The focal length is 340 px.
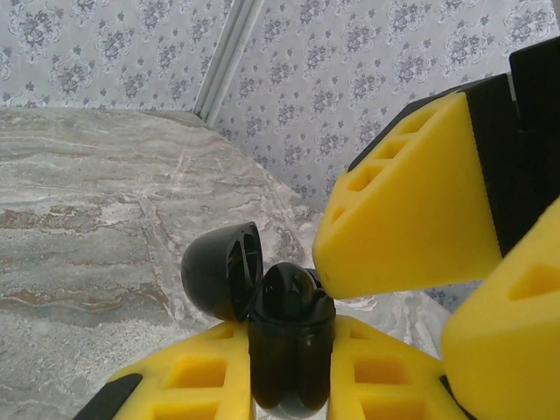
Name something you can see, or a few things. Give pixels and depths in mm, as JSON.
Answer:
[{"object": "lid", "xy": [219, 270], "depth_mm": 73}, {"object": "black charging case", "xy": [289, 346], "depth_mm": 71}]

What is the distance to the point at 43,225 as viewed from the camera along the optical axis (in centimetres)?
33.3

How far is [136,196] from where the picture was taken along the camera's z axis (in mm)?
436

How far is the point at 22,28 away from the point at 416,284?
1.902 feet

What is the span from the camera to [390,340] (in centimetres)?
7.5

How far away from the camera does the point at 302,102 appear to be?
2.357ft

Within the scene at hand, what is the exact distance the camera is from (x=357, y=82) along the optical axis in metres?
0.657

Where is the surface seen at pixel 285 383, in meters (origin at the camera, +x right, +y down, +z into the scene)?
(0.000, 0.036, 0.070)

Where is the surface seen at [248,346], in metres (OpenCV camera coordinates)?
(-0.008, 0.029, 0.074)

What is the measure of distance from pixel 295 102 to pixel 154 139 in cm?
30.3

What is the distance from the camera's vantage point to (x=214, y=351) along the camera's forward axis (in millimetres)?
72

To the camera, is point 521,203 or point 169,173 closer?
point 521,203

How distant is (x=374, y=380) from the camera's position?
66mm

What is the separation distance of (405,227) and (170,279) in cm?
31.1

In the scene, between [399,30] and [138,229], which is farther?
[399,30]

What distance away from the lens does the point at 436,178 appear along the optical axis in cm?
9.3

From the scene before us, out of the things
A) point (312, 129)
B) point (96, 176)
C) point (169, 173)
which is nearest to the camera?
point (96, 176)

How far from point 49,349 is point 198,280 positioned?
0.809 ft
